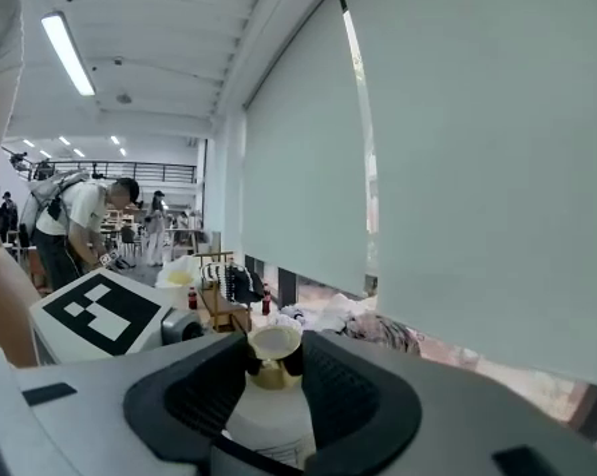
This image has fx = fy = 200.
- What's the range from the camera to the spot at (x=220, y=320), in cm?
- Looks like 193.4 cm.
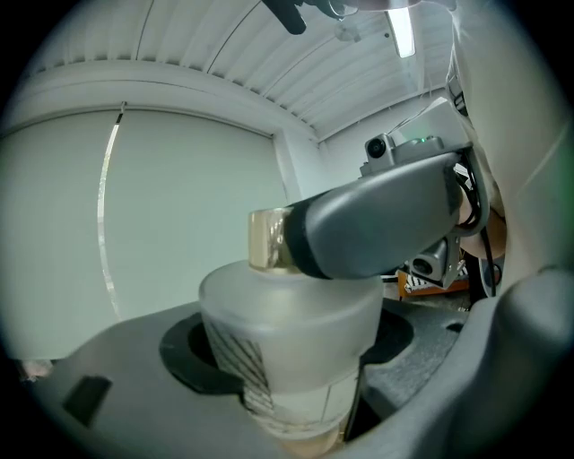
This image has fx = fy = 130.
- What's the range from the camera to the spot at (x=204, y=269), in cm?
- Looks like 91.8 cm.
